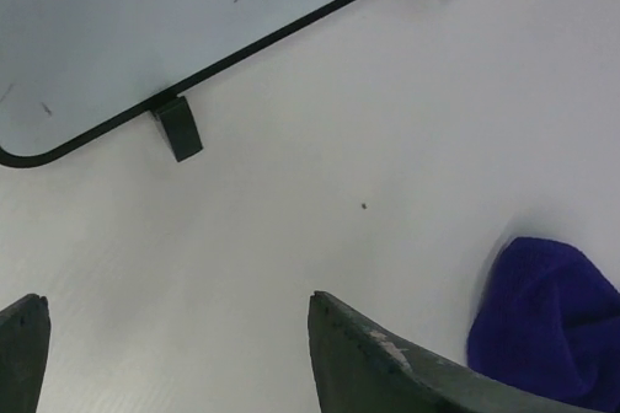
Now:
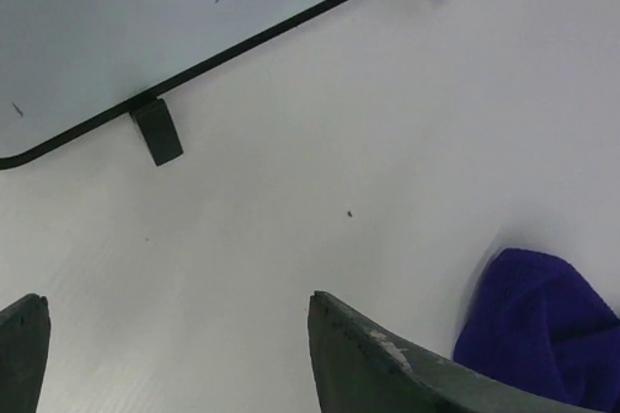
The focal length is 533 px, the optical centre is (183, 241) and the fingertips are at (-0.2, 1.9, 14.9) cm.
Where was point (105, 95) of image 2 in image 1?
[128, 93]
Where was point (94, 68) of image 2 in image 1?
[119, 67]
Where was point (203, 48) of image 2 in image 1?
[220, 46]
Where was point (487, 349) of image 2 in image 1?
[501, 336]
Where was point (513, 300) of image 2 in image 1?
[525, 288]
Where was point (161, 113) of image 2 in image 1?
[182, 110]
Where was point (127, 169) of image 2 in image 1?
[147, 165]
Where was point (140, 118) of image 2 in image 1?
[163, 115]
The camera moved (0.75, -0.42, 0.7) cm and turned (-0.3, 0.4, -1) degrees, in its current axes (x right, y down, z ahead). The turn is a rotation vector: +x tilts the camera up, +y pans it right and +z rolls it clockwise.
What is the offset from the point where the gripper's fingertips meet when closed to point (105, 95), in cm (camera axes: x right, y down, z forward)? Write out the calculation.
Match in image 1: (128, 93)
Lens distortion: small
Corrected for the turn = (128, 93) rotated by (0.3, -0.4, 1) degrees = (127, 89)
Parallax in x = 127 - 105 = 22 px
Pixels from centre = 127 - 183 = -56 px
Depth = (focal length · move right - pixels from centre · move ahead) / parallax = (533 · 0.75 - (-56) · 0.7) / 22 = (399.75 - (-39.2)) / 22 = 438.95 / 22 = 20.0 cm
Right of the camera = (x - centre x) · depth / focal length = (105 - 183) · 20.0 / 533 = -2.9 cm
Down from the camera = (y - centre y) · depth / focal length = (95 - 241) · 20.0 / 533 = -5.5 cm
Offset = (right, down, depth) - fingertips = (-2.9, -5.5, 20.0) - (-0.2, 1.9, 14.9) = (-2.7, -7.4, 5.1) cm
Between the fingers? no
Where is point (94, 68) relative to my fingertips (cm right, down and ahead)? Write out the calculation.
Match in image 1: (119, 67)
Lens distortion: small
Corrected for the turn = (119, 67) rotated by (0.3, -0.4, 1) degrees = (118, 63)
Parallax in x = 118 - 94 = 24 px
Pixels from centre = 118 - 183 = -65 px
Depth = (focal length · move right - pixels from centre · move ahead) / parallax = (533 · 0.75 - (-65) · 0.7) / 24 = (399.75 - (-45.5)) / 24 = 445.25 / 24 = 18.6 cm
Right of the camera = (x - centre x) · depth / focal length = (94 - 183) · 18.6 / 533 = -3.1 cm
Down from the camera = (y - centre y) · depth / focal length = (68 - 241) · 18.6 / 533 = -6.0 cm
Offset = (right, down, depth) - fingertips = (-3.1, -6.0, 18.6) - (-0.2, 1.9, 14.9) = (-2.9, -7.9, 3.7) cm
Between the fingers? no
